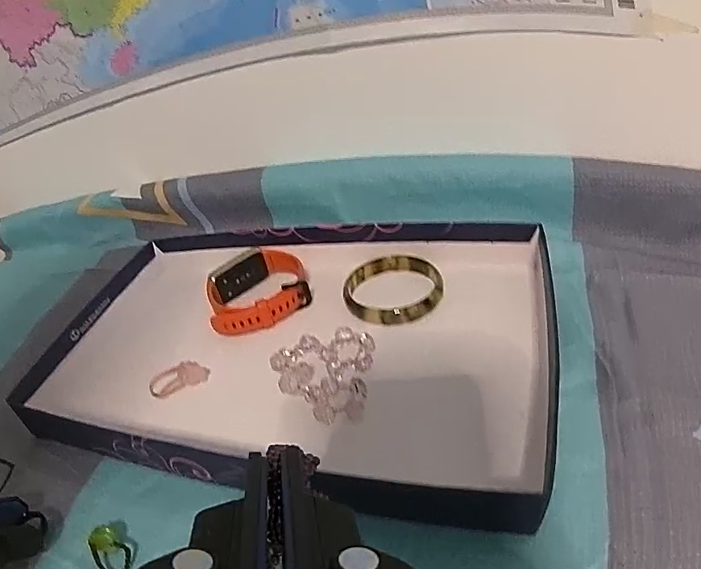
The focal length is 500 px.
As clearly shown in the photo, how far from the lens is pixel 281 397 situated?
0.252 m

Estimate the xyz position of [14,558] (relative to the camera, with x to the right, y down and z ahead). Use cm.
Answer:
(-15.5, 12.8, 16.6)

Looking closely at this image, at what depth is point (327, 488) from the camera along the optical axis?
0.182 m

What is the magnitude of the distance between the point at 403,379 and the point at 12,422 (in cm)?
26.0

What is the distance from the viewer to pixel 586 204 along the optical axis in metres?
0.339

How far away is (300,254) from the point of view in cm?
34.7

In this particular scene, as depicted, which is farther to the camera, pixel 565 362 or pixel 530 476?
pixel 565 362

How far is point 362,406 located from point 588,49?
290 mm

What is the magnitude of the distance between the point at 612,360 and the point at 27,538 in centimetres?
30.7

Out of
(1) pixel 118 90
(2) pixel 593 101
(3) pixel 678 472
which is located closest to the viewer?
(3) pixel 678 472

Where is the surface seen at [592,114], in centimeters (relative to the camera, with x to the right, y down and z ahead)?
(18.2, -12.8, 32.1)

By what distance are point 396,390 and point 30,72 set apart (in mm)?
506

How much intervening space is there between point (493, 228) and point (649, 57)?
0.606 feet

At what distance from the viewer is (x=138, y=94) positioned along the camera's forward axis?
0.419 metres

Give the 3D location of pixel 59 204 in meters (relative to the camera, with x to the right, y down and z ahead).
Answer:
(-0.341, -0.106, 0.510)

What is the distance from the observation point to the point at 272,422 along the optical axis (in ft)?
0.781

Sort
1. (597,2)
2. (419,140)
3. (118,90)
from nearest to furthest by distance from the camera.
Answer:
1. (597,2)
2. (419,140)
3. (118,90)

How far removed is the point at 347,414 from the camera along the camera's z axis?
23.5 cm

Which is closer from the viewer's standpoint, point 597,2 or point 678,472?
point 678,472

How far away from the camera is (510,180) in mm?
352

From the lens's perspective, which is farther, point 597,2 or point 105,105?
point 105,105

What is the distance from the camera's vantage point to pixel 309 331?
0.292m

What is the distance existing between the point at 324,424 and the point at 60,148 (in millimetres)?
461
